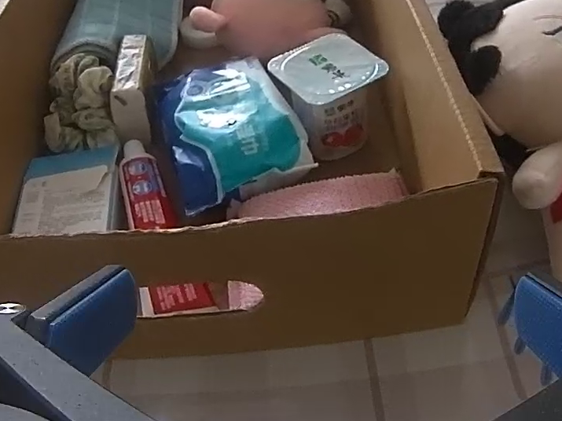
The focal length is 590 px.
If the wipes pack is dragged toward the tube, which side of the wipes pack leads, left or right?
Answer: left
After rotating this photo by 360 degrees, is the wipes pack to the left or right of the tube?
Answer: right
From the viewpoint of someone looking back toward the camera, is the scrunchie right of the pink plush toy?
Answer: yes
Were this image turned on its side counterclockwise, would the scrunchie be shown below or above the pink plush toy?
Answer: below
